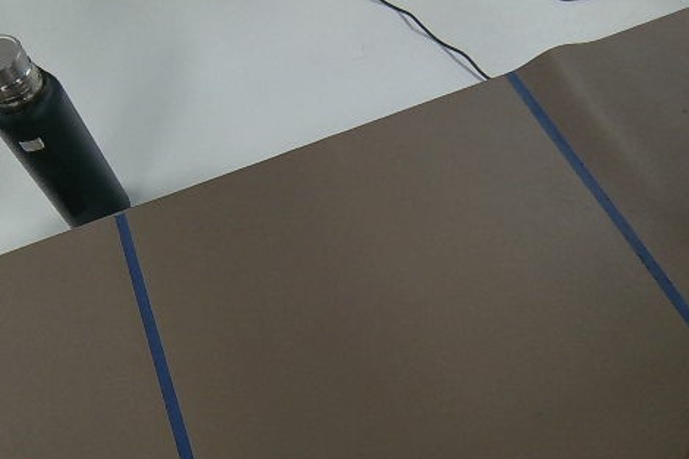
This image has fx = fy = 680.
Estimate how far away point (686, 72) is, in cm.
65.1
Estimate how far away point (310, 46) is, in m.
0.862
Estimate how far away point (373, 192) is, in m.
0.617
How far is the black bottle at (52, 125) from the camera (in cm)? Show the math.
Physical size ~ 6.7 cm
Edge pixels: (14, 153), (74, 109)
Size in the image = sqrt((74 - 14)**2 + (153 - 109)**2) = 74 px
Depth = focal length * physical size / size in the image = 680 * 6.7 / 74 = 61.6 cm
